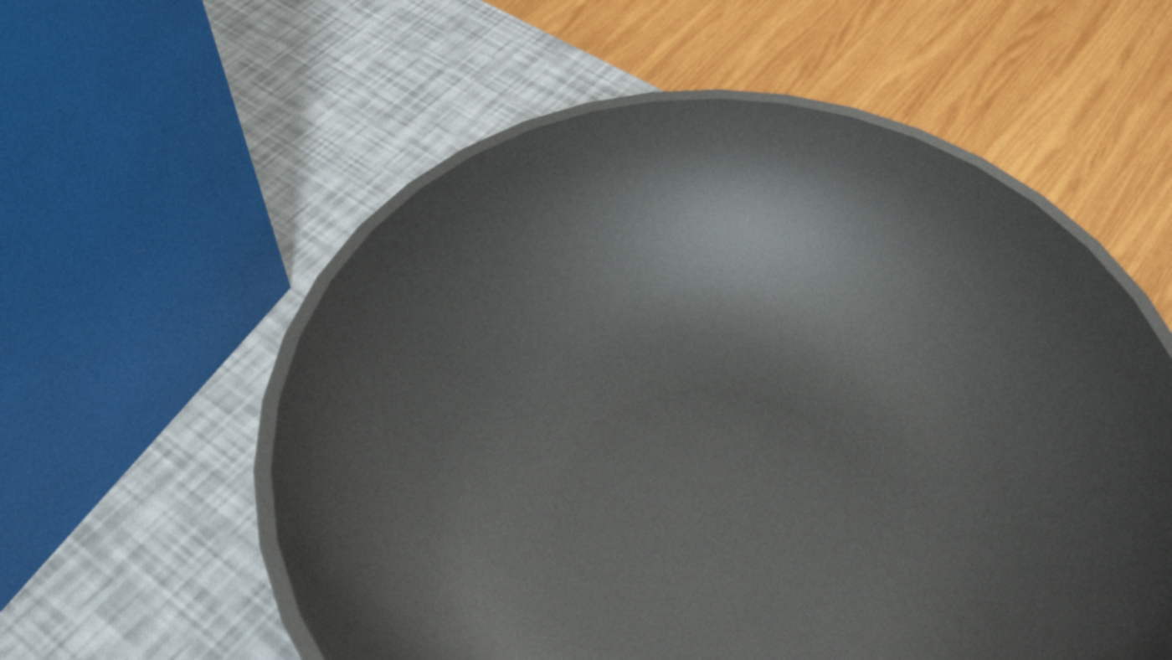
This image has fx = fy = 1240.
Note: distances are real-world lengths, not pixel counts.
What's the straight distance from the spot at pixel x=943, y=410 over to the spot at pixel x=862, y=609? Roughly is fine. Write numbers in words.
Five centimetres
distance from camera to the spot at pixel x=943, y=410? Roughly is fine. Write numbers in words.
Twenty-six centimetres
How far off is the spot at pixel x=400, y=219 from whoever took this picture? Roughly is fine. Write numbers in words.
Twenty-five centimetres
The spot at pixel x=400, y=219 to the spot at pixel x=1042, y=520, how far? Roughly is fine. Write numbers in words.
Fourteen centimetres
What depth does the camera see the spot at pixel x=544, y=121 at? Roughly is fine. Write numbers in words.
Twenty-seven centimetres
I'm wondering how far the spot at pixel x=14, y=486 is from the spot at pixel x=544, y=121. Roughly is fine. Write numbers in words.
Thirteen centimetres
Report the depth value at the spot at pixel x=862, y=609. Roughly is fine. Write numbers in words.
Twenty-four centimetres
